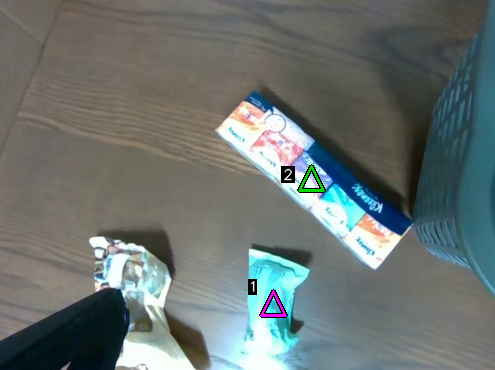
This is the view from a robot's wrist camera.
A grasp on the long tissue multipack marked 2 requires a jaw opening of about 3.0 inches.
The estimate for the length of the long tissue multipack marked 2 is 10.5 inches.
